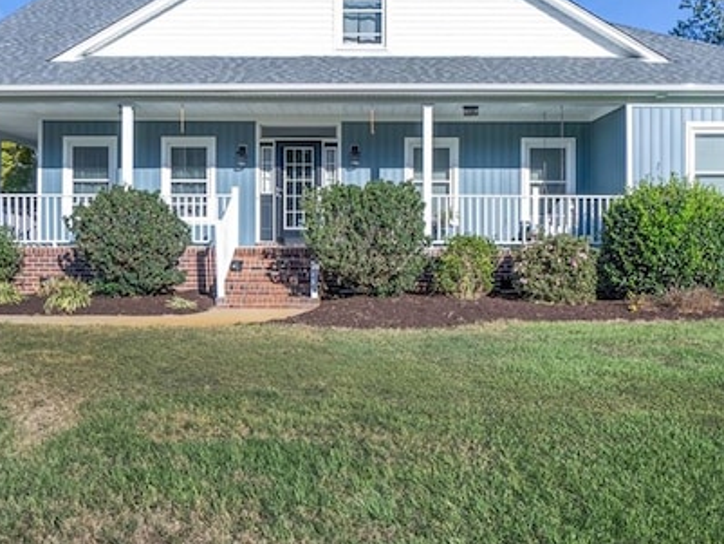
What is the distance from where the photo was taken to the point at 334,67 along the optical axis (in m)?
11.3

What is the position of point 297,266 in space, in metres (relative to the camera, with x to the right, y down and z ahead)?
(-1.11, -0.11, 10.58)

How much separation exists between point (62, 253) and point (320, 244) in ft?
15.2

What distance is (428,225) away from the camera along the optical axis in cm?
1043

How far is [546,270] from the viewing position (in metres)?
9.49

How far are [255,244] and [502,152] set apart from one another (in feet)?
18.0

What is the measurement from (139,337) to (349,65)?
6.82m

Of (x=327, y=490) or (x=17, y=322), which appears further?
(x=17, y=322)

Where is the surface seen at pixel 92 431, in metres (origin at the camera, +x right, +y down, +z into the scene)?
(-1.61, 0.95, 3.79)

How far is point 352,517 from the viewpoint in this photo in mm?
2771

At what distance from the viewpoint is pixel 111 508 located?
2866mm

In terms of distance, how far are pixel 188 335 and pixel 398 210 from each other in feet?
12.6

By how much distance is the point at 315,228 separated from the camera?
31.0 feet

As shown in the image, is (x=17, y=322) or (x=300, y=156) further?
(x=300, y=156)

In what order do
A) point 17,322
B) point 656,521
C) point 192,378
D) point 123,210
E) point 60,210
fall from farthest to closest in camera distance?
point 60,210, point 123,210, point 17,322, point 192,378, point 656,521

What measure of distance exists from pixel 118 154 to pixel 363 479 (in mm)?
11644

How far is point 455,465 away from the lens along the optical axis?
3291mm

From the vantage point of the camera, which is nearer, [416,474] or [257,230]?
[416,474]

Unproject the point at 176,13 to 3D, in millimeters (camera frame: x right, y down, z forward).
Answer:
(-3712, -5158, 12104)

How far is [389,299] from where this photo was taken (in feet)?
30.0

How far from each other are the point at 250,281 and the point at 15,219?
466 cm

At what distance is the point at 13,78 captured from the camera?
421 inches

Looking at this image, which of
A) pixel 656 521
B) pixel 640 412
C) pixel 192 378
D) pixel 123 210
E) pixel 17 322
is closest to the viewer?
pixel 656 521
